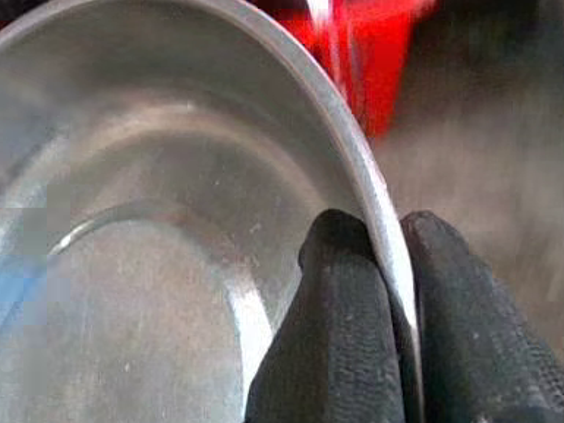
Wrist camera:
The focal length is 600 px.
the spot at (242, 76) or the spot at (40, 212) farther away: The spot at (40, 212).
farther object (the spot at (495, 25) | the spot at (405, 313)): The spot at (495, 25).
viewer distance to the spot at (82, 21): 14.5 cm.
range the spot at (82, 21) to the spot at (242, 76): 4.6 cm.
